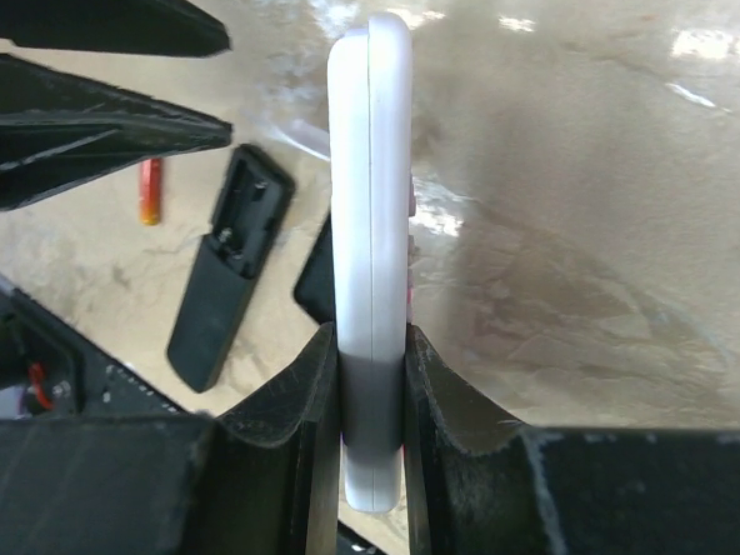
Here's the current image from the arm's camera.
Give me the depth of the spot at pixel x=308, y=200.
[A] 22.3 centimeters
[B] 14.5 centimeters
[C] 9.4 centimeters
[D] 6.1 centimeters
A
I'd like the distance from the camera to the spot at pixel x=574, y=318.
[A] 8.0 centimeters
[B] 16.5 centimeters
B
How much farther into the scene does the spot at pixel x=549, y=276 lie than the spot at pixel x=724, y=330?
[A] 1.5 centimeters
[B] 2.7 centimeters
[C] 0.8 centimeters
[D] 0.5 centimeters
B
I'm trying to figure out if the spot at pixel x=410, y=71 or the spot at pixel x=691, y=153 is closer to the camera. Which?
[A] the spot at pixel x=691, y=153
[B] the spot at pixel x=410, y=71
B
Can you tell if the spot at pixel x=98, y=35 is more than 30 centimeters away from the camera?
[A] No
[B] Yes
A
What is the Euclidean distance between the spot at pixel x=98, y=35 and the spot at pixel x=308, y=200?
[A] 3.3 centimeters
[B] 9.9 centimeters
[C] 5.7 centimeters
[D] 17.0 centimeters
B
